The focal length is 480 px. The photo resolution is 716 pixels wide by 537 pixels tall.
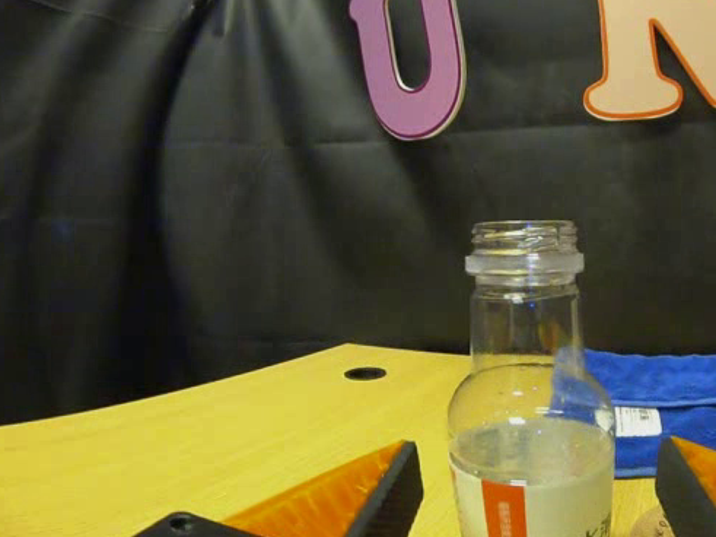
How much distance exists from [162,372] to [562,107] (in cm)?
94.3

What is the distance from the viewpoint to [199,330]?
0.90 meters

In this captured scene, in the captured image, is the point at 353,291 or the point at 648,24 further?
the point at 353,291

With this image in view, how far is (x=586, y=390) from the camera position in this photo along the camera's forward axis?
0.13m

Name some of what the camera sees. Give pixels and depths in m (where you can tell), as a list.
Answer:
- open water bottle (531, 434)
- bench (191, 434): 0.420 m

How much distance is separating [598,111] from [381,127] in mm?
325

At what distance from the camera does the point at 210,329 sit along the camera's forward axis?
88.8 centimetres

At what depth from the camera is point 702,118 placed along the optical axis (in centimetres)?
41.2

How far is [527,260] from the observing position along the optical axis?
0.14 meters

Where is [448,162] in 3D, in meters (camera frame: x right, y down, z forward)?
(0.120, -0.165, 0.620)

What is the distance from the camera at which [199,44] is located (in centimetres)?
84.9

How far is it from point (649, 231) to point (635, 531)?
1.368 feet

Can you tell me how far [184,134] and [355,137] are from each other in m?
0.39

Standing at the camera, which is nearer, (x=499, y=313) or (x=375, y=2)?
(x=499, y=313)

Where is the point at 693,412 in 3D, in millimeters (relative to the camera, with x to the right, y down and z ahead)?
(254, 141, 286)

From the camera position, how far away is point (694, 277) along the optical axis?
1.465 feet

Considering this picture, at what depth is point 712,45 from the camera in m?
0.38
